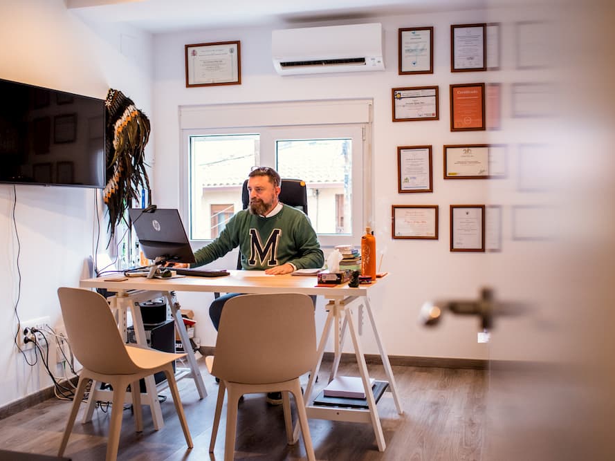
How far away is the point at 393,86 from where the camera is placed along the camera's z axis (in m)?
4.08

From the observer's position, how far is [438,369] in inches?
158

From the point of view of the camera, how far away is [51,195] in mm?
3302

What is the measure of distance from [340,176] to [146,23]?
75.3 inches

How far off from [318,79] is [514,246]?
409cm

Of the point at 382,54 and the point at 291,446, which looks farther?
the point at 382,54

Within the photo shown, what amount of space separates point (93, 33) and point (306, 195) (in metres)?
1.85

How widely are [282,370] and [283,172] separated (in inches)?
97.2

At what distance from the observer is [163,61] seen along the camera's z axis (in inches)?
176

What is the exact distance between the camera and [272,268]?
9.93 feet

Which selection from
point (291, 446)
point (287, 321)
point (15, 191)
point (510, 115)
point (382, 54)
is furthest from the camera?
point (382, 54)

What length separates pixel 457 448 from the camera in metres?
2.56

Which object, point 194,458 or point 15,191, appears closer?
point 194,458

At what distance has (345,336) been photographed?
13.6 ft

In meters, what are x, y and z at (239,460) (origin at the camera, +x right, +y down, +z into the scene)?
(-0.30, 1.01, 2.40)

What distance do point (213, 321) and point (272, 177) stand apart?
0.97 meters

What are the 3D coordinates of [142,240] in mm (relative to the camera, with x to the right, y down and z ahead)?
(-891, 52, 2950)

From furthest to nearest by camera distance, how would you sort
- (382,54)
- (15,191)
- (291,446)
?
1. (382,54)
2. (15,191)
3. (291,446)

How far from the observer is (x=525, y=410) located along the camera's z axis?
0.24 m

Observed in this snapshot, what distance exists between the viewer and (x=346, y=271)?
2.56 metres

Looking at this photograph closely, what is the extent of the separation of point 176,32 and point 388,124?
1.88 meters

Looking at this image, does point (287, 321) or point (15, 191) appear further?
point (15, 191)

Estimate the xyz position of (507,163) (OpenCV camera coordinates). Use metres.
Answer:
(0.12, -0.04, 0.33)
